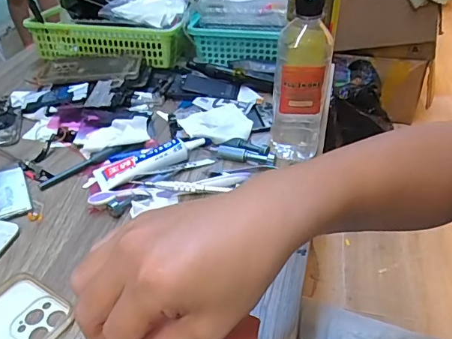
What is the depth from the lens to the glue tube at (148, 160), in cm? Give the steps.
Edges: (96, 181), (205, 139)
Real span across the line of sight ≈ 14.4 cm
Span in the image = √((205 − 96)² + (181 − 139)²) = 117 px
Focal length ≈ 440 px
Distance = focal length × real span ÷ span in the image = 440 × 14.4 ÷ 117 = 54.2 cm
